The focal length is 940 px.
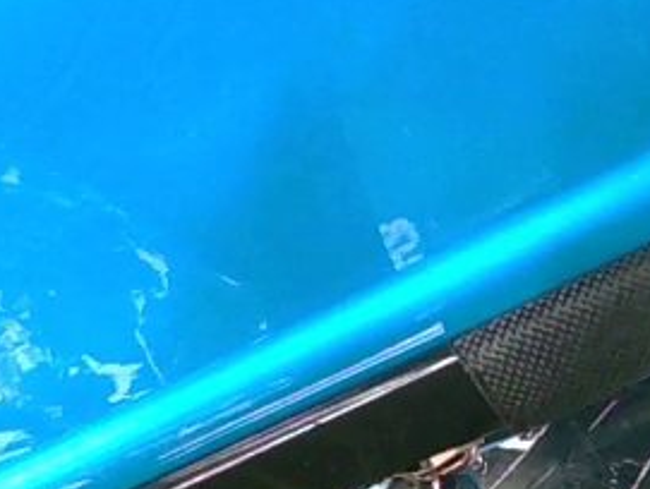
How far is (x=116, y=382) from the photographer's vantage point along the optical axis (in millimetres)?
119

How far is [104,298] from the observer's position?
11.4 centimetres

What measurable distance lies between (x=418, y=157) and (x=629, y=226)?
0.024 meters

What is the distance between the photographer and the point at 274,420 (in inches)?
4.55

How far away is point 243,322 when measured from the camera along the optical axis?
0.376 feet

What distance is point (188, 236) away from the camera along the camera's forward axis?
4.33 inches

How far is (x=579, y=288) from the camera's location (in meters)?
0.104

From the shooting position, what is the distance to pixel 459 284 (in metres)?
0.107

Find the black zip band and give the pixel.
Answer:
[591, 334]

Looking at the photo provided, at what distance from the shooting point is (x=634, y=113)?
0.321 feet

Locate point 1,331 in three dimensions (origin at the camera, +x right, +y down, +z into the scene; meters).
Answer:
(-0.038, 0.011, 0.118)

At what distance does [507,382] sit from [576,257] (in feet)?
0.055

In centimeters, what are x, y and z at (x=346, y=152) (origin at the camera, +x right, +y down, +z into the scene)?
(0.3, -1.0, 10.3)
